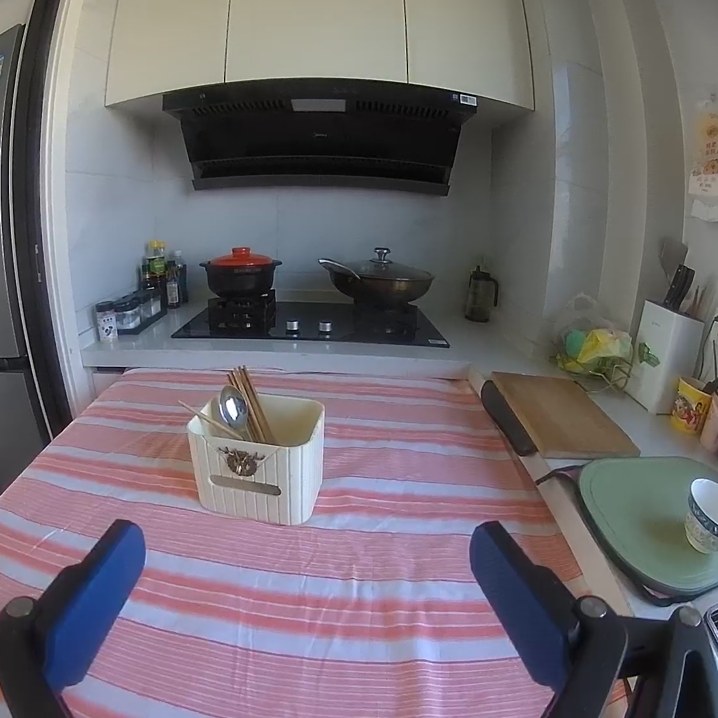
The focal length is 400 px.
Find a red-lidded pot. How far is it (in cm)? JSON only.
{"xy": [242, 272], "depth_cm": 109.2}
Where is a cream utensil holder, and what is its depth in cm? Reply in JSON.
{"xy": [258, 459], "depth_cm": 46.4}
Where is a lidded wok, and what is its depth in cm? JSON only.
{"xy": [381, 281], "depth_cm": 101.6}
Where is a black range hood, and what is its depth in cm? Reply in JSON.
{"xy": [319, 143], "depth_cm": 105.3}
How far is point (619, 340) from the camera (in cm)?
69.9
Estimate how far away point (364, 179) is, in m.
1.15
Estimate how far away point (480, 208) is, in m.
1.23
